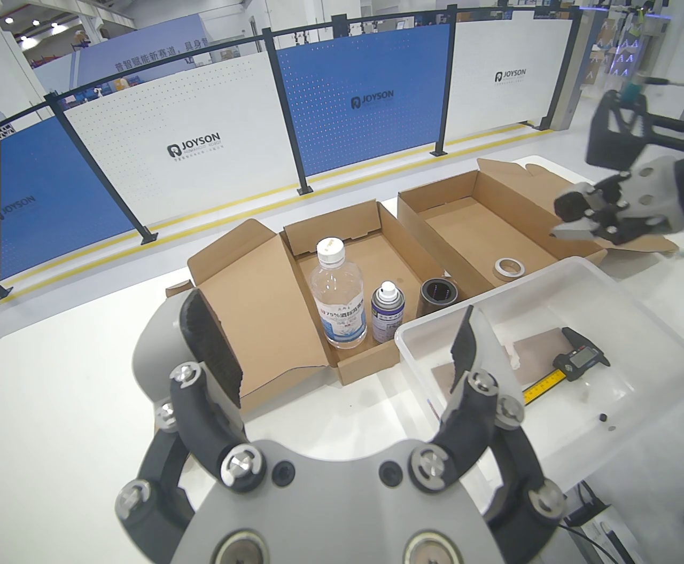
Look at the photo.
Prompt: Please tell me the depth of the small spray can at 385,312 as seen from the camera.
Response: Approx. 0.335m

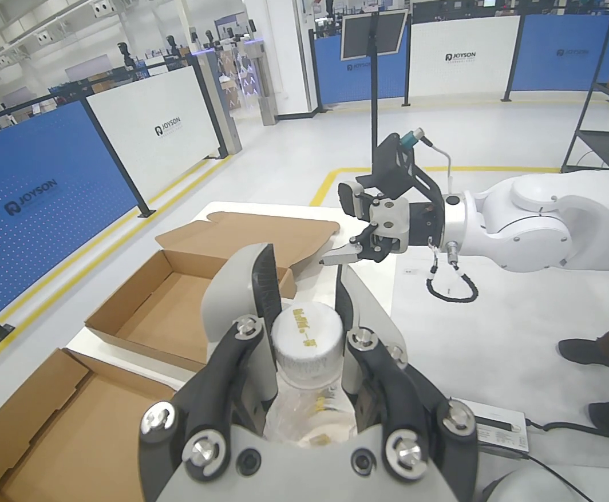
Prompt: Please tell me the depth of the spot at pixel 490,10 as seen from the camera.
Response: Approx. 3.374m

